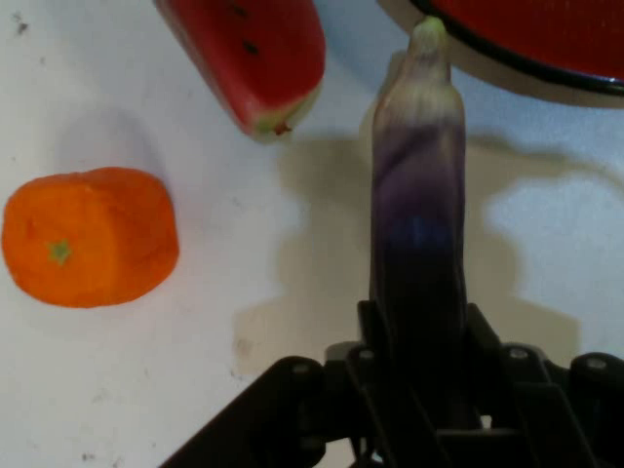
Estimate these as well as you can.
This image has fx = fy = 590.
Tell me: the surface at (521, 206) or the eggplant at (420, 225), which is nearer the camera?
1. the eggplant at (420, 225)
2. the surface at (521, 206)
1
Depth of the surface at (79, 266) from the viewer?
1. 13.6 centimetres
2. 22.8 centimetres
2
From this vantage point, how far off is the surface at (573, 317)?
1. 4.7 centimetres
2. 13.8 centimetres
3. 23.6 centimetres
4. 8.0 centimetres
3
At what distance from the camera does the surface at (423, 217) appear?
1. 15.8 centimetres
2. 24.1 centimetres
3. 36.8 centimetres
1
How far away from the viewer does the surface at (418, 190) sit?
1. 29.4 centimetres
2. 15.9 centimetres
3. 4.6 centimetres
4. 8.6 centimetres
2
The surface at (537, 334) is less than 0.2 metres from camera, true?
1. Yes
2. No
2
